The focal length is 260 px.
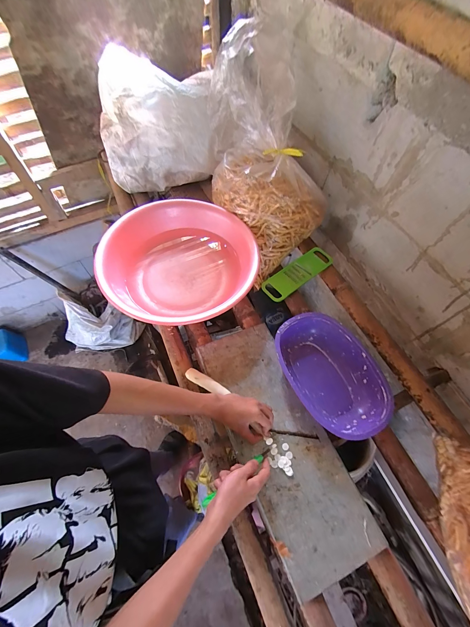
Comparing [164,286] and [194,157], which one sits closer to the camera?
[164,286]

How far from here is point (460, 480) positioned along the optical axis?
1.709 feet

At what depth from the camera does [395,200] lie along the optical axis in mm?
697

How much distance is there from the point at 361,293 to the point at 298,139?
573 millimetres

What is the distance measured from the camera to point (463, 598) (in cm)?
41.4

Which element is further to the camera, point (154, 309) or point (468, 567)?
point (154, 309)

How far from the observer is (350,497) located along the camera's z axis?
0.52 meters

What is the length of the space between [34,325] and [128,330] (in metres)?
0.61

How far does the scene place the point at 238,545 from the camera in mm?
474

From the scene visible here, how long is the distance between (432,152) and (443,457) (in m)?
0.67

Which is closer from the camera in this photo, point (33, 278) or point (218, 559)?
point (218, 559)

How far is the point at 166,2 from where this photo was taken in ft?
3.24

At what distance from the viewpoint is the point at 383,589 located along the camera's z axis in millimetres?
472

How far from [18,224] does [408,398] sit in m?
1.66

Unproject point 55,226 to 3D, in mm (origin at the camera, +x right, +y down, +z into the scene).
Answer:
(-851, -403, 1222)

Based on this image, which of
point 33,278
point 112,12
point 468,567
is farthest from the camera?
point 33,278

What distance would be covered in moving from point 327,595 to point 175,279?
40.31 inches

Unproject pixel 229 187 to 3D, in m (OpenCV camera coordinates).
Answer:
(-0.017, -0.350, 0.747)

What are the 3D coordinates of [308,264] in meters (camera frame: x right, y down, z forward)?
(0.234, -0.151, 0.849)

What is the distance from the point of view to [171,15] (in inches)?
40.18

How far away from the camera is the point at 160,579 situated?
33.5cm

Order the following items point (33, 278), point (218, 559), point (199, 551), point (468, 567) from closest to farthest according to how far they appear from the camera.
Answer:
point (199, 551) → point (468, 567) → point (218, 559) → point (33, 278)

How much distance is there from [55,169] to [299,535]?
1484 mm
